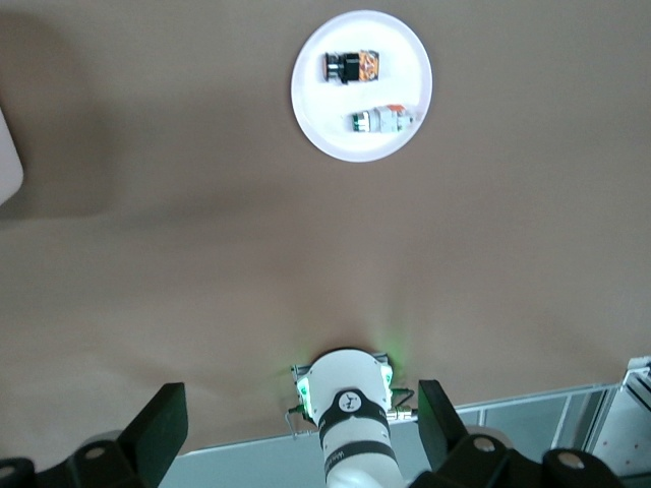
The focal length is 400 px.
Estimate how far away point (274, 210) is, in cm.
59.5
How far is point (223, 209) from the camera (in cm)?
58.6
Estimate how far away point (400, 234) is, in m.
0.64
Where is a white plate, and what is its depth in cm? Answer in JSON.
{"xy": [323, 104], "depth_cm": 52.5}
